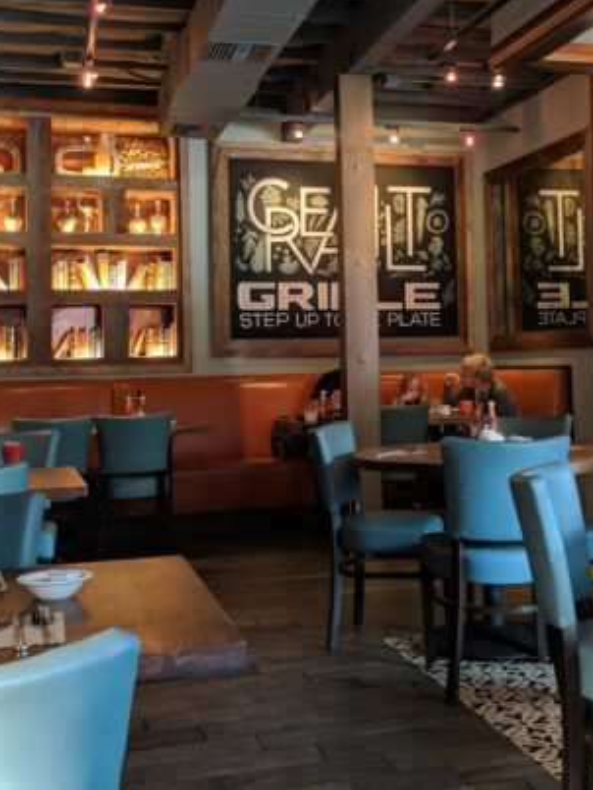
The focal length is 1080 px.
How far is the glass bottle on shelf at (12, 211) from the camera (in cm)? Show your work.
Edge pixels: (13, 194), (13, 232)
Actual span ≈ 32.3 cm
Span in the image = 232 − 194 = 38 px
Depth = focal length × actual span ÷ span in the image = 1080 × 32.3 ÷ 38 = 918.0 cm
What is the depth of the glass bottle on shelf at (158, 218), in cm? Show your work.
Edge pixels: (158, 198), (157, 234)
Actual span ≈ 31.8 cm
Span in the image = √((158 − 157)² + (234 − 198)²) = 36 px
Depth = focal length × actual span ÷ span in the image = 1080 × 31.8 ÷ 36 = 954.0 cm
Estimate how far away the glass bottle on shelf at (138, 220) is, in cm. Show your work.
Edge pixels: (137, 202), (137, 234)
Actual span ≈ 28.2 cm
Span in the image = 234 − 202 = 32 px
Depth = focal length × actual span ÷ span in the image = 1080 × 28.2 ÷ 32 = 951.8 cm
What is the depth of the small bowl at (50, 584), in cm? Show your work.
Edge pixels: (17, 578), (91, 578)
Actual span ≈ 15.1 cm
Span in the image = 91 − 17 = 74 px
Depth = focal length × actual span ÷ span in the image = 1080 × 15.1 ÷ 74 = 220.4 cm
